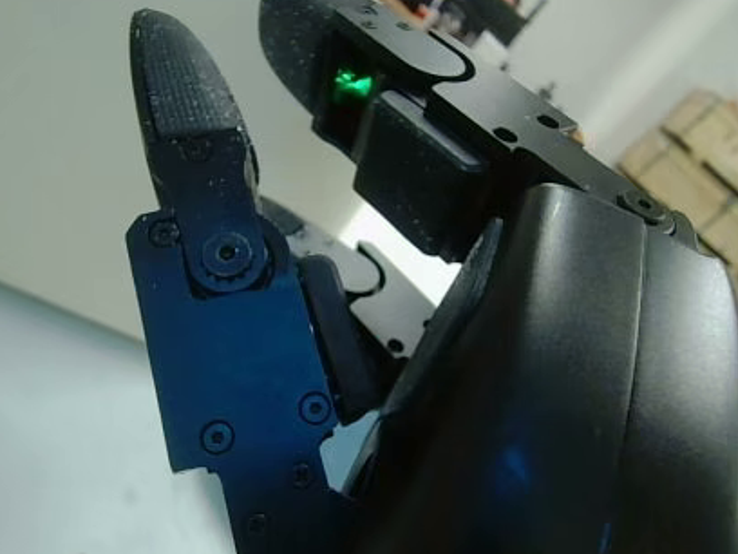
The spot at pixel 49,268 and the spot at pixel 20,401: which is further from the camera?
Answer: the spot at pixel 49,268
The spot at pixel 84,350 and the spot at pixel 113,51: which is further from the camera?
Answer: the spot at pixel 84,350
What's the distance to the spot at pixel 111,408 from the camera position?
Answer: 0.198 meters
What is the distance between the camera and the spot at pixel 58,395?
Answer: 0.188 meters
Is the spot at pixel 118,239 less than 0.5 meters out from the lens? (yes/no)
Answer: yes
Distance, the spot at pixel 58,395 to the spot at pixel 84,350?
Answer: 0.024 meters
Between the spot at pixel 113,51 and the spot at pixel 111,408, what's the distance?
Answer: 0.123 meters
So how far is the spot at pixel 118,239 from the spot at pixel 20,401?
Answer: 0.066 meters
